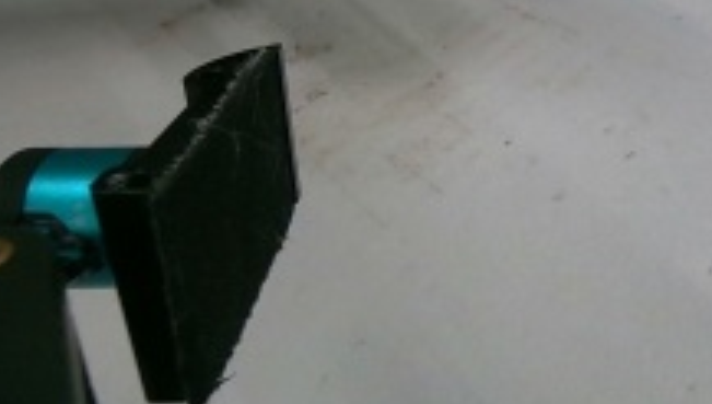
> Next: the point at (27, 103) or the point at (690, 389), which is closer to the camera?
Checking the point at (27, 103) against the point at (690, 389), the one with less depth is the point at (690, 389).
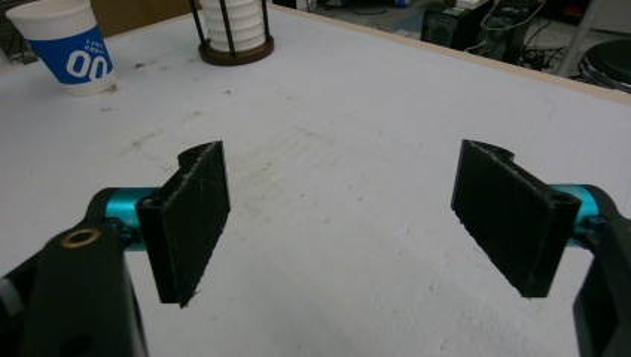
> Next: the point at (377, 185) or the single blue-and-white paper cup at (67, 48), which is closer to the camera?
Checking the point at (377, 185) against the single blue-and-white paper cup at (67, 48), the one with less depth is the point at (377, 185).
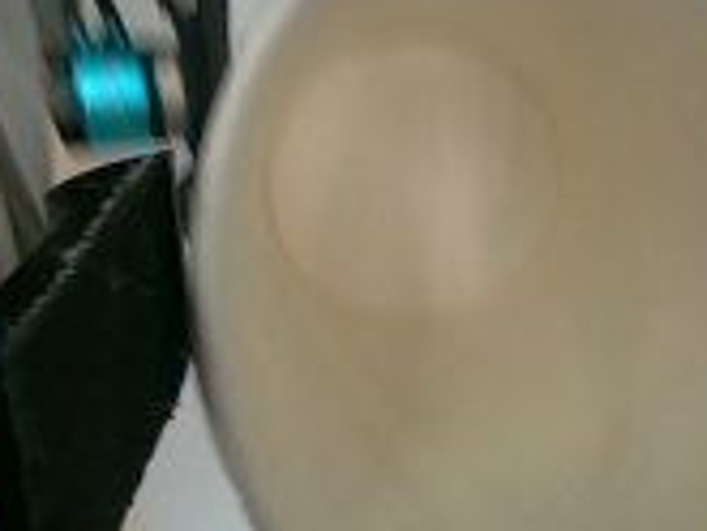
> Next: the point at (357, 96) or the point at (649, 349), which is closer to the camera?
Checking the point at (357, 96) against the point at (649, 349), the one with less depth is the point at (649, 349).
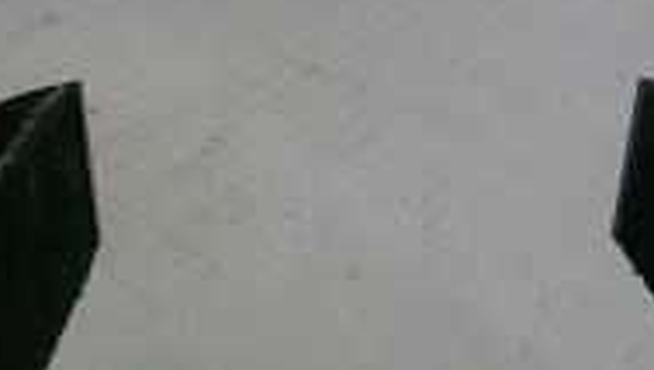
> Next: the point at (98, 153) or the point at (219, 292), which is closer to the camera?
Checking the point at (98, 153) against the point at (219, 292), the one with less depth is the point at (219, 292).
